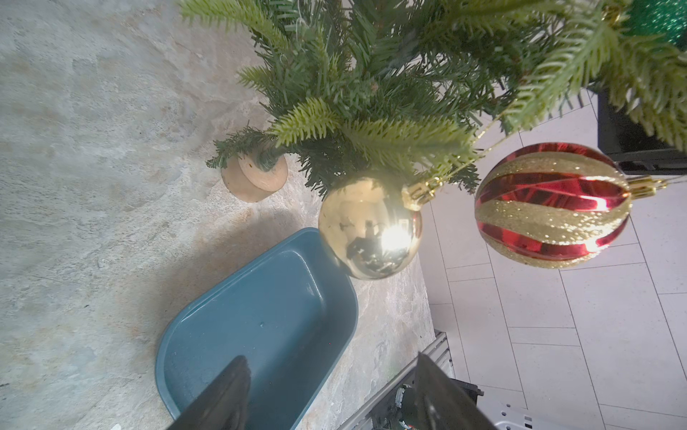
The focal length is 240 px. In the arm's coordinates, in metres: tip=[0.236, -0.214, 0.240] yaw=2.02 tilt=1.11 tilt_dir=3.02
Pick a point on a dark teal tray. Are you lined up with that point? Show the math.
Dark teal tray: at (185, 372)
Where the gripper would land if it went straight down: (168, 343)
Offset right in the image ≈ 0.022 m
Offset up in the image ≈ -0.026 m
Image right, in the arm's axes = (cos(yaw), sin(yaw)) = (cos(2.02), sin(2.02)) = (-0.434, 0.901)
Image up, in the arm's axes = (-sin(yaw), cos(yaw)) = (-0.901, -0.434)
Move = offset right × image right + offset up × image up = 0.022 × (-0.434, 0.901) + (-0.026) × (-0.901, -0.434) = (0.014, 0.031) m
Goal = tip + move = (0.236, -0.214) + (0.014, 0.031) = (0.250, -0.183) m
Length of the move = √(0.014² + 0.031²) = 0.034 m
Lined up (within 0.02 m)? 0.034 ≥ 0.02, so no
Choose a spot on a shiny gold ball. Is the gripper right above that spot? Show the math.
Shiny gold ball: at (370, 227)
Where the gripper would land if it went straight down: (168, 343)
Offset right in the image ≈ 0.013 m
Offset up in the image ≈ 0.055 m
Image right, in the arm's axes = (cos(yaw), sin(yaw)) = (cos(2.02), sin(2.02)) = (-0.434, 0.901)
Image up, in the arm's axes = (-sin(yaw), cos(yaw)) = (-0.901, -0.434)
Move = offset right × image right + offset up × image up = 0.013 × (-0.434, 0.901) + 0.055 × (-0.901, -0.434) = (-0.055, -0.012) m
Goal = tip + move = (0.236, -0.214) + (-0.055, -0.012) = (0.181, -0.226) m
Length of the move = √((-0.055)² + (-0.012)²) = 0.056 m
Lined up (within 0.02 m)? 0.056 ≥ 0.02, so no
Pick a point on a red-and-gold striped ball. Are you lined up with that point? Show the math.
Red-and-gold striped ball: at (552, 204)
Where the gripper would land if it went straight down: (168, 343)
Offset right in the image ≈ 0.096 m
Offset up in the image ≈ 0.072 m
Image right, in the arm's axes = (cos(yaw), sin(yaw)) = (cos(2.02), sin(2.02)) = (-0.434, 0.901)
Image up, in the arm's axes = (-sin(yaw), cos(yaw)) = (-0.901, -0.434)
Move = offset right × image right + offset up × image up = 0.096 × (-0.434, 0.901) + 0.072 × (-0.901, -0.434) = (-0.107, 0.055) m
Goal = tip + move = (0.236, -0.214) + (-0.107, 0.055) = (0.129, -0.159) m
Length of the move = √((-0.107)² + 0.055²) = 0.120 m
Lined up (within 0.02 m)? 0.120 ≥ 0.02, so no
